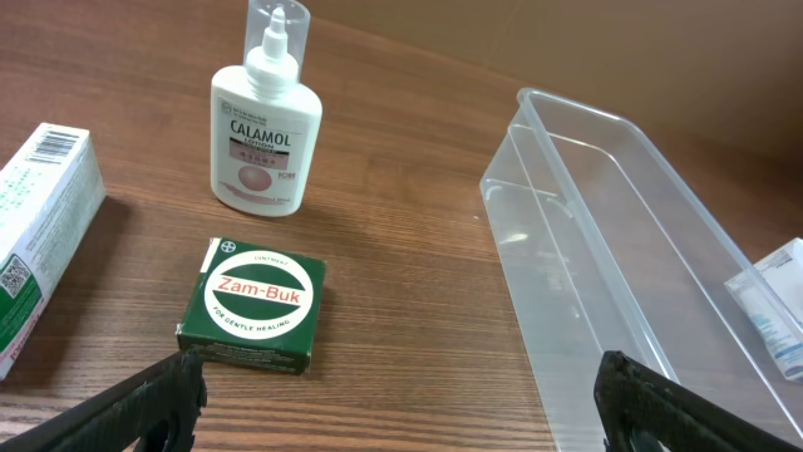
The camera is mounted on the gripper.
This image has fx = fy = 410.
How wide is the dark green ointment box @ x=246, y=327, for grasping purposes, in inches?

2.5 inches.

How far back from the lens is the container @ x=625, y=306, in inches?

7.8 inches.

depth from camera for the dark green ointment box @ x=246, y=327
[inches]

8.0 inches.

